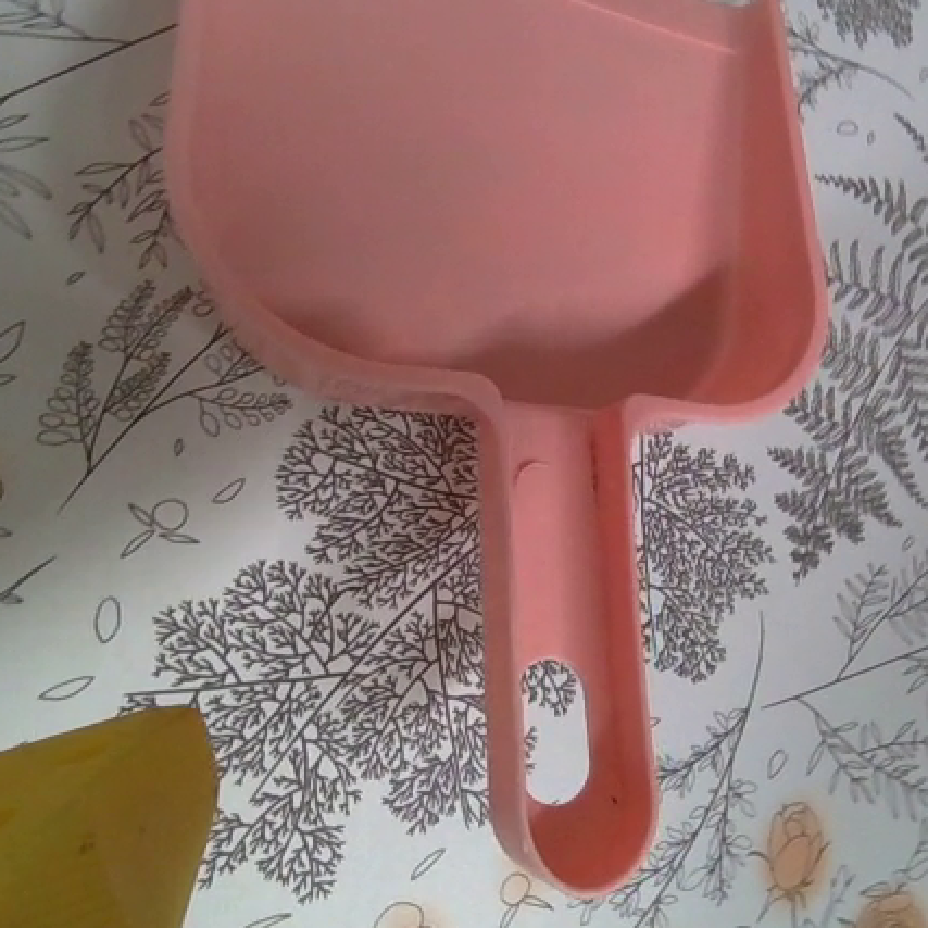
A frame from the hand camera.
Is the pink dustpan at (x=490, y=170) positioned to the right of the end effector?
Options: No | Yes
No
In this gripper-camera shot, is the handle at (x=566, y=605) positioned within 2 cm of the fingertips, measured point to point?
Options: Yes | No
No
If the handle at (x=566, y=605) were slid to the pink dustpan at (x=490, y=170), which way would it move in the image, down or up?
Options: down | up
up
Would moving the gripper ahead by 30 cm carry its fingertips past the pink dustpan at (x=490, y=170)?
Options: Yes | No
Yes
